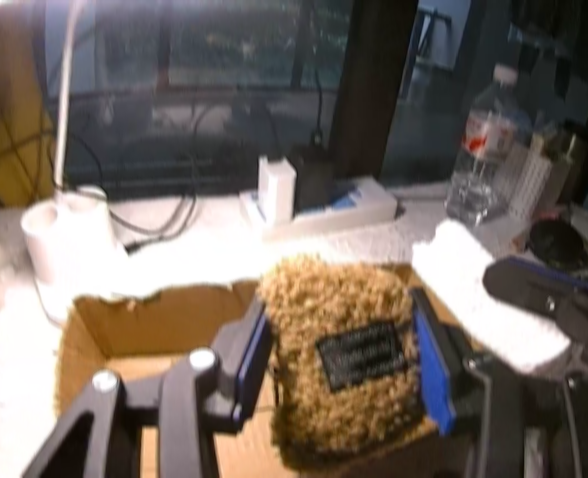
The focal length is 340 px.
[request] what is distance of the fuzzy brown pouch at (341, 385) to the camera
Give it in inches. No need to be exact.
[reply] That's 4 inches.
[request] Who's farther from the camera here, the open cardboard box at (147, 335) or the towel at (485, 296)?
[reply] The open cardboard box sits farther back.
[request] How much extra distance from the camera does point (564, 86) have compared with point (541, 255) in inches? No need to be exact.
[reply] It's 28 inches farther away.
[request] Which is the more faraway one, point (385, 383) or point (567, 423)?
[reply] Point (385, 383) is farther.
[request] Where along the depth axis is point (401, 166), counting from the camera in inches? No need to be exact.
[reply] 23 inches.
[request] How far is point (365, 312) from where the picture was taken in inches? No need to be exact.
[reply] About 4 inches from the camera.
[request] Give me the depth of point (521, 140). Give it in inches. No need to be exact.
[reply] 16 inches or so.
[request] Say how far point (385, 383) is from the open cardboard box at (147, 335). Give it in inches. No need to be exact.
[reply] They're about 8 inches apart.
